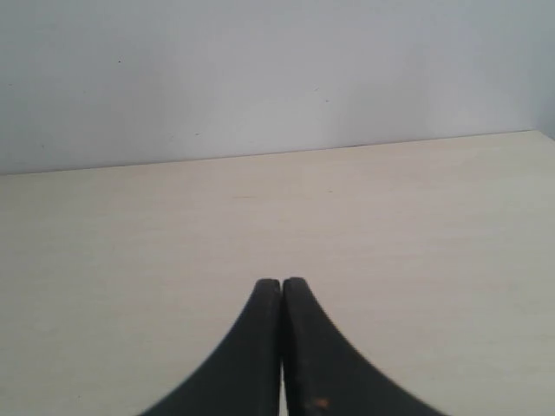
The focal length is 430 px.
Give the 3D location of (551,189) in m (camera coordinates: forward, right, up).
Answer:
(0.548, 0.350, 0.002)

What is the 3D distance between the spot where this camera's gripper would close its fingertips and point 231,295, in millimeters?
308

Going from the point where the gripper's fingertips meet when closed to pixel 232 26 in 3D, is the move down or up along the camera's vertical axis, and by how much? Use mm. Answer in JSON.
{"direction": "up", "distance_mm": 270}

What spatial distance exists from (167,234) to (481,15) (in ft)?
1.754

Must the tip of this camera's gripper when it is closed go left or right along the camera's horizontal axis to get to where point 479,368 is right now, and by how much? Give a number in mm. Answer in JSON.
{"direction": "right", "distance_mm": 153}

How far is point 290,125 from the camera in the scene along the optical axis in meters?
0.700

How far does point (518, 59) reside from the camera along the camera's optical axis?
656 millimetres

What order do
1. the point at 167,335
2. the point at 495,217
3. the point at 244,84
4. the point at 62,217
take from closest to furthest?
the point at 167,335 → the point at 495,217 → the point at 62,217 → the point at 244,84

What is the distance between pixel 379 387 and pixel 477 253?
1.401 ft

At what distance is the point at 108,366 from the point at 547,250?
435mm

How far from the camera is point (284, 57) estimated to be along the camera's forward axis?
0.642 meters

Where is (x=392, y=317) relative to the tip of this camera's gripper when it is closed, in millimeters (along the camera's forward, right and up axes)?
(259, 101, -78)

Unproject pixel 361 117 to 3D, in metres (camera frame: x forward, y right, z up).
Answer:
(0.697, 0.138, 0.120)

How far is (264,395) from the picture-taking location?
0.215 feet

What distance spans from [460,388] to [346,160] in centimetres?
39.9

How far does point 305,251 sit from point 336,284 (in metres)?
0.061

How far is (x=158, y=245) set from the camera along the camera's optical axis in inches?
19.73

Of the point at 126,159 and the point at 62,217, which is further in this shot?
the point at 126,159

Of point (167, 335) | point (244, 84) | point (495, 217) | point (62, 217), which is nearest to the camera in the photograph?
point (167, 335)

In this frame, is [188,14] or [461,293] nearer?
[461,293]

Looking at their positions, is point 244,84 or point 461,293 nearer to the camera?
point 461,293

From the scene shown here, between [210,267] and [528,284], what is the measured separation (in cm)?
31.1

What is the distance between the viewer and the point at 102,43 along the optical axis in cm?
62.4

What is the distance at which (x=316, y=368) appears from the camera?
7.4 centimetres

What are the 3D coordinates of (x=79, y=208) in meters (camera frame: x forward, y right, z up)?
(0.594, -0.272, -0.024)

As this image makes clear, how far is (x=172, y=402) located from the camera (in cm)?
6.4

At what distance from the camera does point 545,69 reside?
666 mm
